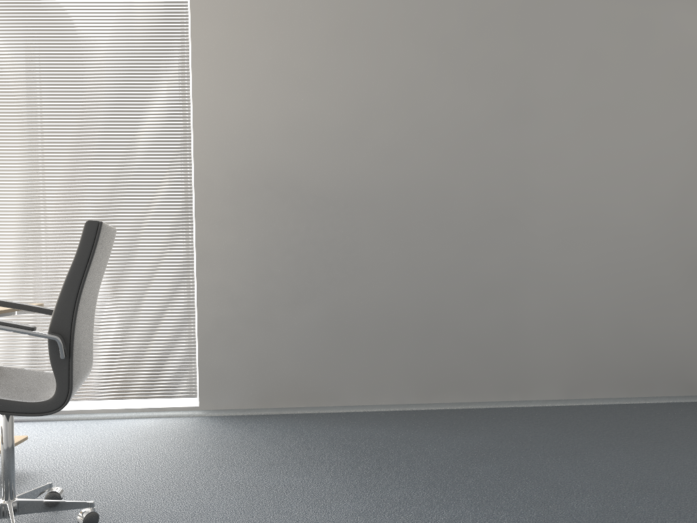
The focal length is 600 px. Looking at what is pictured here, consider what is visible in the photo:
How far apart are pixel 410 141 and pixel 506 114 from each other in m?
0.60

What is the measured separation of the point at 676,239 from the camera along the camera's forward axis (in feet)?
11.9

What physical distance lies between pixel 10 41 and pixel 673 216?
4.07 m

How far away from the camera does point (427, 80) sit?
11.7 ft

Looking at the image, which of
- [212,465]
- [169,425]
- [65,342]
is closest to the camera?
[65,342]

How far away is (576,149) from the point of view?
11.8 ft

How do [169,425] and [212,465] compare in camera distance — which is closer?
[212,465]

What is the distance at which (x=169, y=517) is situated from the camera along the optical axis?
2.15 metres

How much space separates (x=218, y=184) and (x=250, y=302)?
713mm

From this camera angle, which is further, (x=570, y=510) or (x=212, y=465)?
(x=212, y=465)

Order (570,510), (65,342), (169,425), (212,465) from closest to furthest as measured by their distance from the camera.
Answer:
(65,342) → (570,510) → (212,465) → (169,425)

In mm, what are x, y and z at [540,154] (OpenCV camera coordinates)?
(1142, -635, 3596)

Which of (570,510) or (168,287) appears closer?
(570,510)

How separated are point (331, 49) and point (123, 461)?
2.48m

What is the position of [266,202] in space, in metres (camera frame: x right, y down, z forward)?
(-0.48, -0.35, 3.54)

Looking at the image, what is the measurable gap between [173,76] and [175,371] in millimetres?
1752

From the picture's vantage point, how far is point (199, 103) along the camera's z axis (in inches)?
138

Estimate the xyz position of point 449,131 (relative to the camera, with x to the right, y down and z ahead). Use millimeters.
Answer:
(599, -768, 3575)

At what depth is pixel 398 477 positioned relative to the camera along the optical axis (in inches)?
97.9

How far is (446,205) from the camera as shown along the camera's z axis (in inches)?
141

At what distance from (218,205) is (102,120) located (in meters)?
0.86

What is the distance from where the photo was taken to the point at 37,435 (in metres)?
3.19

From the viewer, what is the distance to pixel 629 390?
3632mm
